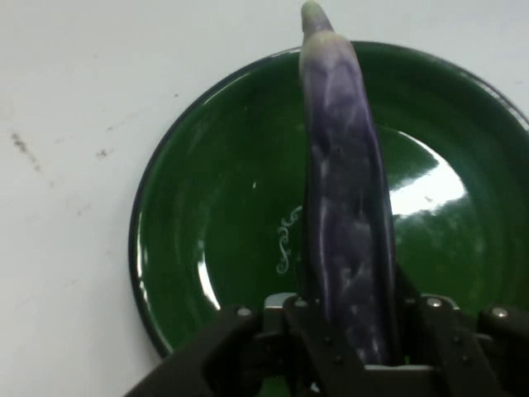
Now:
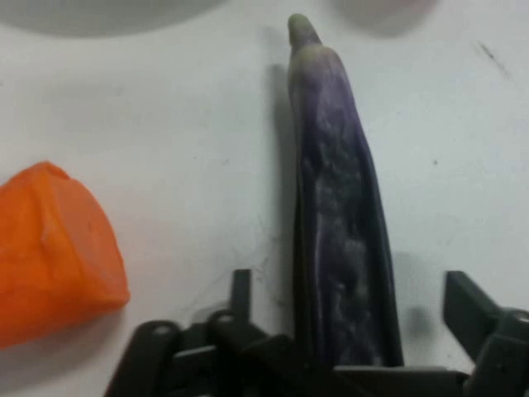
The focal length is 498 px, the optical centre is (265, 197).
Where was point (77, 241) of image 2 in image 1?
out of view
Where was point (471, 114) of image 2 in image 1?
out of view
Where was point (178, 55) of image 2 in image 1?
out of view
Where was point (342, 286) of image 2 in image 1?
moved
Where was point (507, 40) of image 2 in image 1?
out of view
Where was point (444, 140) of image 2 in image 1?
out of view
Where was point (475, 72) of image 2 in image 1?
out of view
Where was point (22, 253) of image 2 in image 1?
out of view
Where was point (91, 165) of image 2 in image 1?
out of view
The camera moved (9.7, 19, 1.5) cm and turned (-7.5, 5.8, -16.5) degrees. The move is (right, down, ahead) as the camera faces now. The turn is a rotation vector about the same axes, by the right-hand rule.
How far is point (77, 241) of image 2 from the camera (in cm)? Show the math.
Match in image 1: out of view, so can't triangulate
Estimated depth: about 18.0 cm
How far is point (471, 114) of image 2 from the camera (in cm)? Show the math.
Match in image 1: out of view, so can't triangulate
Estimated depth: about 24.8 cm
